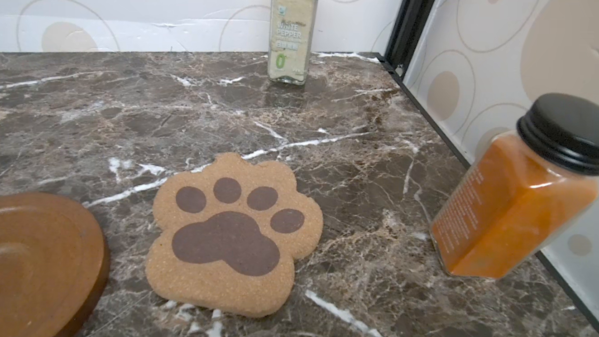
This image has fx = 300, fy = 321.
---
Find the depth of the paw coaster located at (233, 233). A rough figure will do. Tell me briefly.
8 inches from the camera.
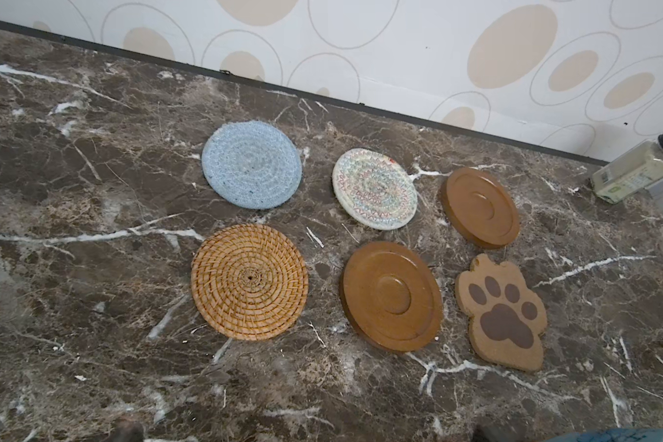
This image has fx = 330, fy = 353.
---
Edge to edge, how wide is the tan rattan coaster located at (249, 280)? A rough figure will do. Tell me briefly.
4 inches or so.
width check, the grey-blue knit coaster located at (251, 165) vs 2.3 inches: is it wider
Yes.
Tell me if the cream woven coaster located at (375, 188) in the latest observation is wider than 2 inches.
Yes.
